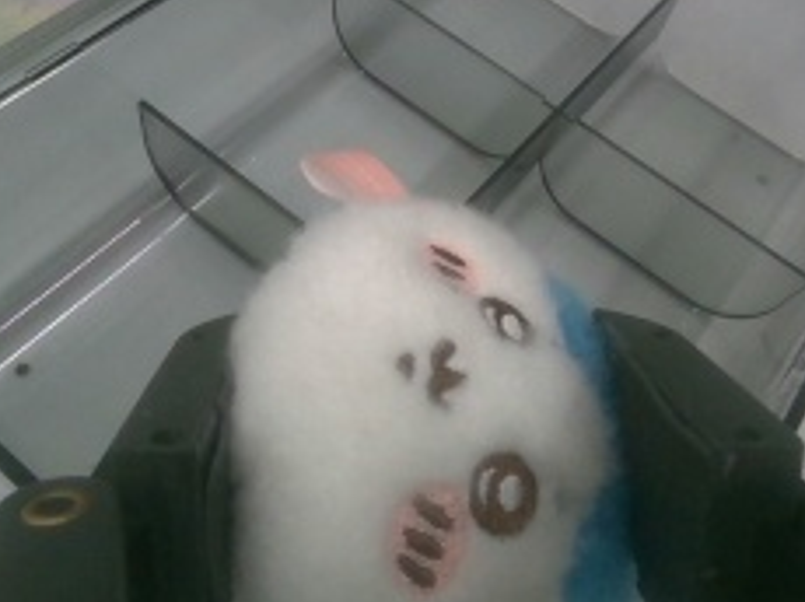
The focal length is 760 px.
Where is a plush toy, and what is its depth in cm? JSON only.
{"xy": [435, 596], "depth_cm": 6.7}
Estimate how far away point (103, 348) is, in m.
0.146
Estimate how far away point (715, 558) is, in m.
0.065
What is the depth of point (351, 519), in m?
0.065
